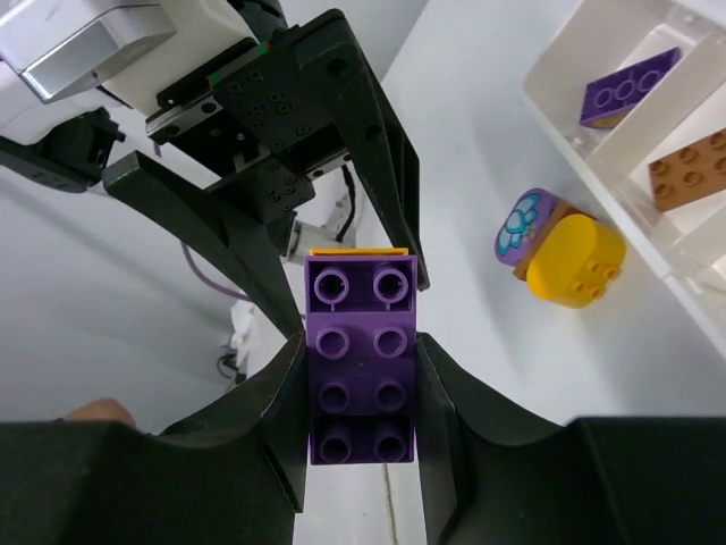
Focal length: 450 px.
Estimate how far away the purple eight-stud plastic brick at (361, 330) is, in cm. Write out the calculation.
Actual size ~ 6.1 cm
Edges: (360, 254), (364, 463)
Apparent size = sqrt((364 - 360)**2 + (463 - 254)**2) = 209 px
Distance = focal length * actual size / apparent size = 450 * 6.1 / 209 = 13.1 cm
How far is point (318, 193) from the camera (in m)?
0.87
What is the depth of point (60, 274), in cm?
119.1
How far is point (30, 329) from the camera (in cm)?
129.3
